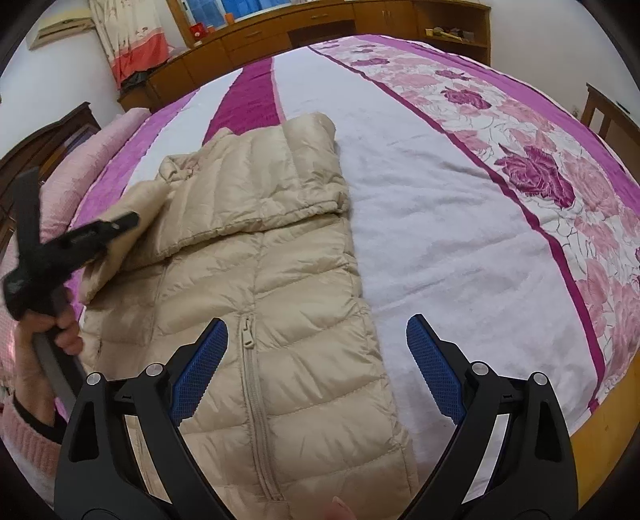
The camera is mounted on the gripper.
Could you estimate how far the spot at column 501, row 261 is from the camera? 6.5 in.
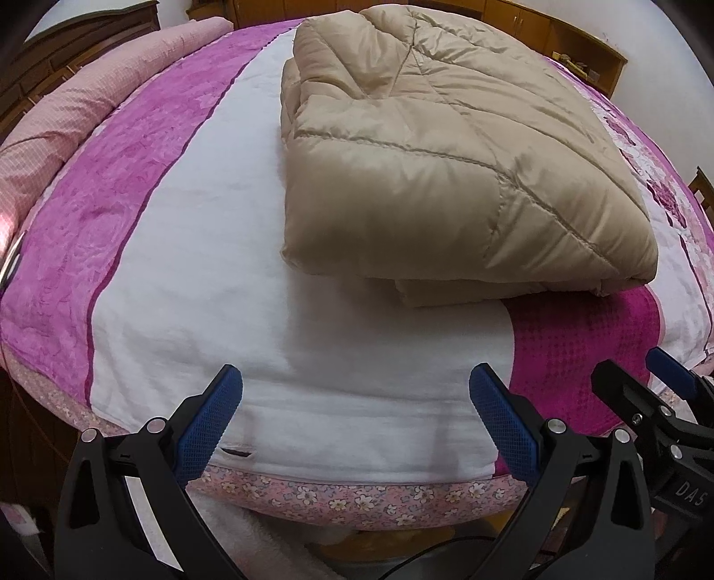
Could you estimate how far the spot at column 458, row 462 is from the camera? 4.8 in.
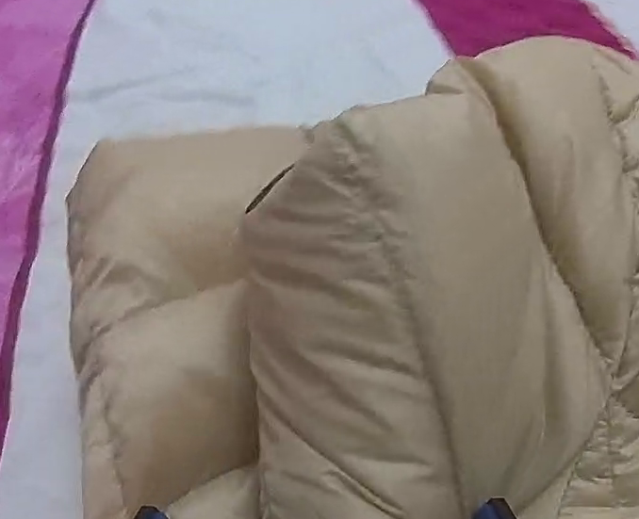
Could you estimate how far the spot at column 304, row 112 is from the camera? 13.9 in.
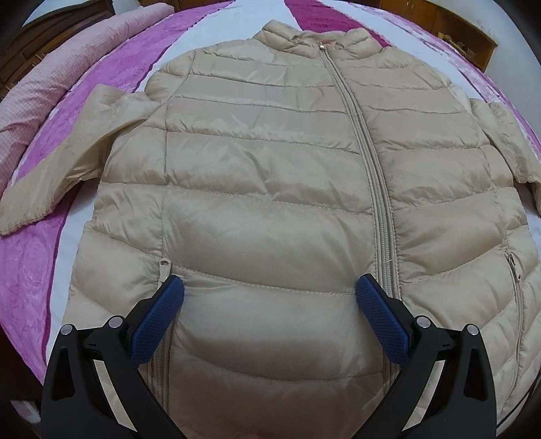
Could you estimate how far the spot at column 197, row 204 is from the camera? 4.4 in.
